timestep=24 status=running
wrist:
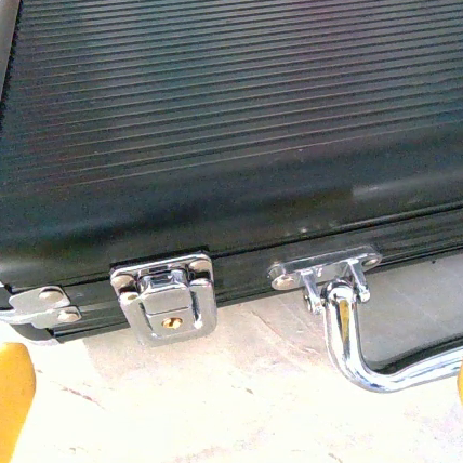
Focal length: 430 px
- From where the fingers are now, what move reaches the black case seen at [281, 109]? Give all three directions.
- Right: 0.4 inches, up: 1.7 inches, forward: 2.2 inches
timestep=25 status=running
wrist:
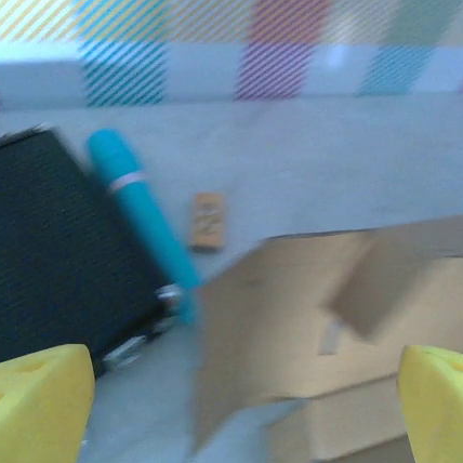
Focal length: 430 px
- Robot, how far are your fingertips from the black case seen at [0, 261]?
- Around 10.2 inches
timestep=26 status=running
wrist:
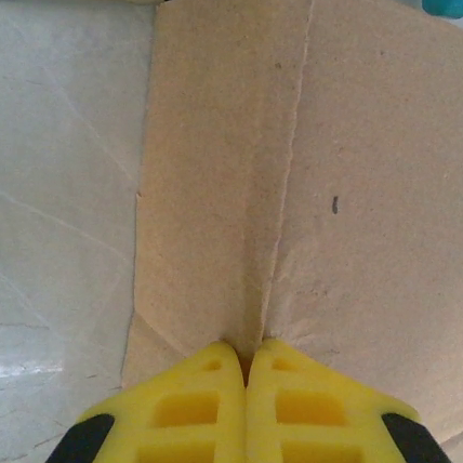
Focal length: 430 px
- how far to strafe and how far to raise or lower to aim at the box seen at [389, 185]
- Right: 1.5 inches, up: 1.2 inches
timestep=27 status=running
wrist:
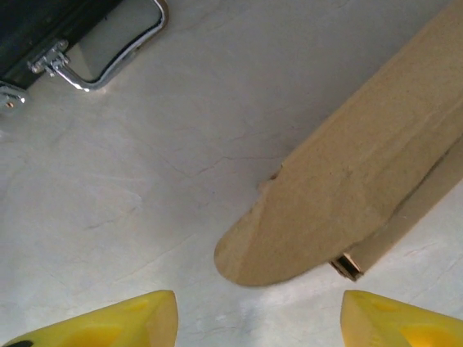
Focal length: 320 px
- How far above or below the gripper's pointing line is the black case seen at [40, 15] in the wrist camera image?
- Up: 3.2 inches
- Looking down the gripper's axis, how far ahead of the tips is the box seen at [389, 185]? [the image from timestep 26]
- Around 1.3 inches
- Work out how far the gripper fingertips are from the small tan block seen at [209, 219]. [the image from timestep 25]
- Around 12.4 inches
